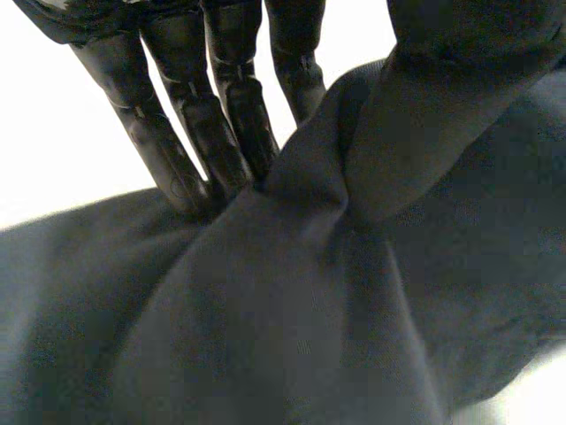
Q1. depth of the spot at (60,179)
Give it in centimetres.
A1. Roughly 48.6 cm from the viewpoint.

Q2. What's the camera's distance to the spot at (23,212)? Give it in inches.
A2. It's roughly 18.4 in from the lens.

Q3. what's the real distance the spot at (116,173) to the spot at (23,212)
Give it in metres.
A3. Roughly 0.128 m in a straight line.

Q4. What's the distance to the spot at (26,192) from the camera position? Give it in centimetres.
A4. The depth is 47.0 cm.

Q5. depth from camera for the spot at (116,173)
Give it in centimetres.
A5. Close to 51.5 cm.

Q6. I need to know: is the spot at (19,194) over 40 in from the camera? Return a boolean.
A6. false

